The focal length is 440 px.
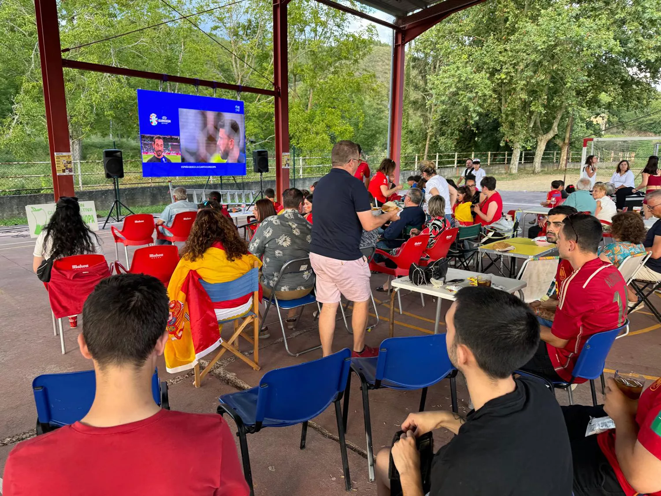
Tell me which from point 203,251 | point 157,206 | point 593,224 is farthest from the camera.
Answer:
point 157,206

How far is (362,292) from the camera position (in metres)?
3.25

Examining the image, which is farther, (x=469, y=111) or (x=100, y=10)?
(x=469, y=111)

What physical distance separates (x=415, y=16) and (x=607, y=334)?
11034mm

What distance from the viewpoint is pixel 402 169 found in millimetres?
24203

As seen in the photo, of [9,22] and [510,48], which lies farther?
[510,48]

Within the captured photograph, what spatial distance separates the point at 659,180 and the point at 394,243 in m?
6.26

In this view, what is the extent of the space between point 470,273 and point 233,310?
1.91 m

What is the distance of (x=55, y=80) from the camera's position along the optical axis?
6.31m

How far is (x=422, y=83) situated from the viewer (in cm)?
2733

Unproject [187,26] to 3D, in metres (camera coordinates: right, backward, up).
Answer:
(-5.97, -18.33, 9.23)

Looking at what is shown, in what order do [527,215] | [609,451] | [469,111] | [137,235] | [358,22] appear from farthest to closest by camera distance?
1. [469,111]
2. [358,22]
3. [527,215]
4. [137,235]
5. [609,451]

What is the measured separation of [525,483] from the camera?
3.40 feet

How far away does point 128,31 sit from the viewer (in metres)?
16.6

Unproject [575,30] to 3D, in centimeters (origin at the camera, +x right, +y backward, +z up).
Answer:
(944, -1691, 838)

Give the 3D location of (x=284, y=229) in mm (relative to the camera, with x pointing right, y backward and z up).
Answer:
(-394, -3760, 158)

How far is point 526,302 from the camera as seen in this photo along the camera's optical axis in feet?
13.0

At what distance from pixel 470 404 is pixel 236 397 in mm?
1610

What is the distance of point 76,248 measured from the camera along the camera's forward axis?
3842 mm

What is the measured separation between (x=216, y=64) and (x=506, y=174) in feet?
54.2

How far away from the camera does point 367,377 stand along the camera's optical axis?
90.9 inches

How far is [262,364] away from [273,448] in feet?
3.46

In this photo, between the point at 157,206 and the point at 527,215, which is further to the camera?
the point at 157,206
